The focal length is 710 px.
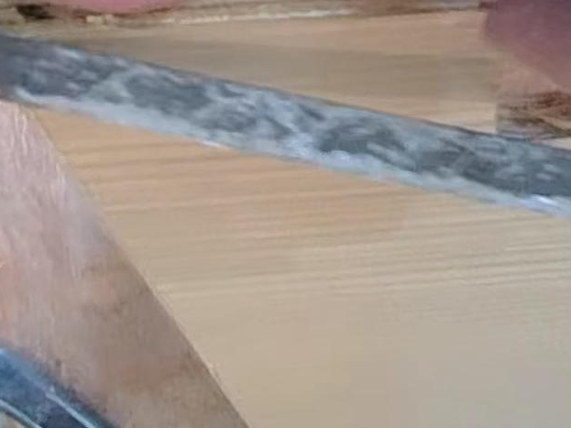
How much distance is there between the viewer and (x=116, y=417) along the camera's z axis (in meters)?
0.48

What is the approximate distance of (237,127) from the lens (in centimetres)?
10.9

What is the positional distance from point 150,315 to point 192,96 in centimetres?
40.3

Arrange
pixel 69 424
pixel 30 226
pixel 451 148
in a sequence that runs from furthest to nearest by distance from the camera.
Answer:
pixel 30 226
pixel 69 424
pixel 451 148

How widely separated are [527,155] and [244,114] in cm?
4.3

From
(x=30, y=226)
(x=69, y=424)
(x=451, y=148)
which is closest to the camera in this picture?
(x=451, y=148)

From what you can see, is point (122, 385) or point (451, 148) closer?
point (451, 148)

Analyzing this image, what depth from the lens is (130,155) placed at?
5.84 inches

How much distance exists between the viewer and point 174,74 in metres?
0.11

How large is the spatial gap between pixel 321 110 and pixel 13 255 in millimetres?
459

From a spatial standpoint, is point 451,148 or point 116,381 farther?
point 116,381

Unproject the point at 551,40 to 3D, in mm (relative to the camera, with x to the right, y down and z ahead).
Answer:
(33, -22, 83)

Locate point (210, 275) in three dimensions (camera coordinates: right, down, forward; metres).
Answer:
(-0.018, 0.015, 0.193)

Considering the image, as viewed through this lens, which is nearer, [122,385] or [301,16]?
[301,16]

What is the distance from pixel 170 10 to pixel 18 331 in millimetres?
431

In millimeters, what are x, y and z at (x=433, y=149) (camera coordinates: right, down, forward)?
(22, -10, 103)

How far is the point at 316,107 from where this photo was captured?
0.11m

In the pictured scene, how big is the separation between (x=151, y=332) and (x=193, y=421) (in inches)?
2.52

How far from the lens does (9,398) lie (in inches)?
18.93

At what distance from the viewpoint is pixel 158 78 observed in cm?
11.3

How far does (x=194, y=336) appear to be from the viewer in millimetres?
222

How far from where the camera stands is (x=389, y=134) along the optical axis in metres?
0.10
